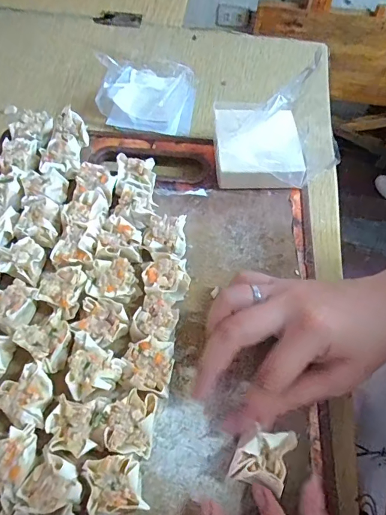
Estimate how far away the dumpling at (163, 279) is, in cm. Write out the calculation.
Edges: (142, 279), (190, 279)
Real size: about 3.8 cm
Apparent size = 190 - 142 = 48 px
Focal length: about 400 px
Distance from the camera = focal length * real size / apparent size = 400 * 3.8 / 48 = 31.7 cm
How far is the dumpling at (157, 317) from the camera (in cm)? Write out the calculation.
Edges: (132, 317), (179, 317)
Real size: about 3.4 cm
Apparent size = 179 - 132 = 47 px
Distance from the camera = focal length * real size / apparent size = 400 * 3.4 / 47 = 28.9 cm
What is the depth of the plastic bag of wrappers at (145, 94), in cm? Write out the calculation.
Edges: (95, 97), (195, 96)
Real size: about 10.9 cm
Apparent size = sqrt((195 - 95)^2 + (97 - 96)^2) = 100 px
Distance from the camera = focal length * real size / apparent size = 400 * 10.9 / 100 = 43.6 cm
